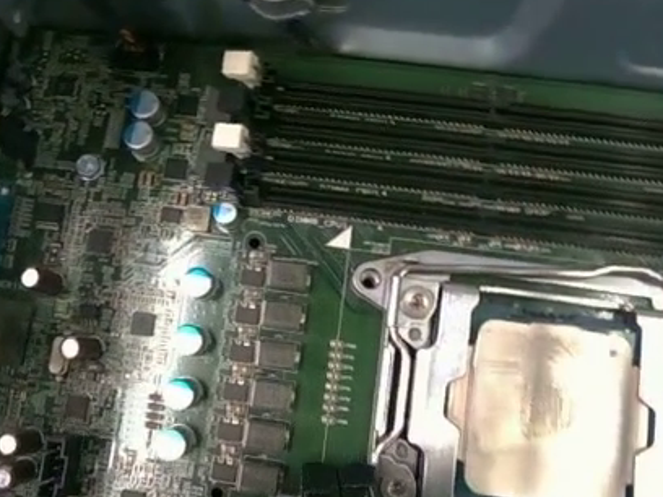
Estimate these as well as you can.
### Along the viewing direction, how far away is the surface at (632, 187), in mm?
Approximately 177 mm.

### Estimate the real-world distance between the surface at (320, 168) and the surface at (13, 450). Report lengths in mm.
Approximately 107 mm.

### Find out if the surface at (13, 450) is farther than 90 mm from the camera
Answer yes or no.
Yes.

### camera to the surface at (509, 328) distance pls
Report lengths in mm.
Approximately 165 mm.

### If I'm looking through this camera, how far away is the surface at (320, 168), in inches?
Approximately 7.0 in.

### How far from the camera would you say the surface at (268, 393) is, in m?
Approximately 0.163 m.

